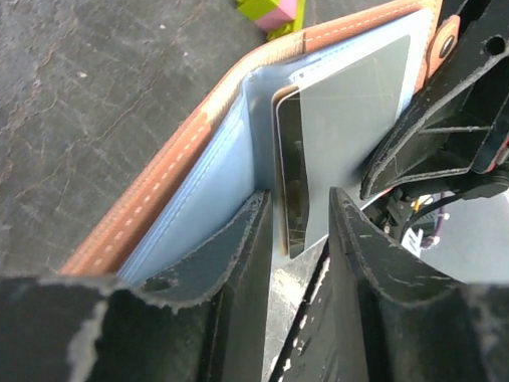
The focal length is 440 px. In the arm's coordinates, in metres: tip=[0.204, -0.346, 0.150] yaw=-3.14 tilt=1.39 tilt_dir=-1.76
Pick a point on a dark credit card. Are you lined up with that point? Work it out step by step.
Dark credit card: at (292, 176)
Going straight down, the gripper lands at: (299, 196)
Error right in the image ≈ -0.014 m
Error up in the image ≈ 0.001 m
Image right, in the arm's axes = (cos(yaw), sin(yaw)) = (cos(-3.14), sin(-3.14)) = (-1.000, -0.002)
Image up, in the arm's axes = (-sin(yaw), cos(yaw)) = (0.002, -1.000)
Move = error right · image right + error up · image up = -0.014 · (-1.000, -0.002) + 0.001 · (0.002, -1.000) = (0.014, -0.001) m
Goal = tip + move = (0.204, -0.346) + (0.014, -0.001) = (0.218, -0.347) m
Length of the move = √(0.014² + (-0.001)²) = 0.014 m
Lined up (within 0.02 m)? 0.014 < 0.02, so yes
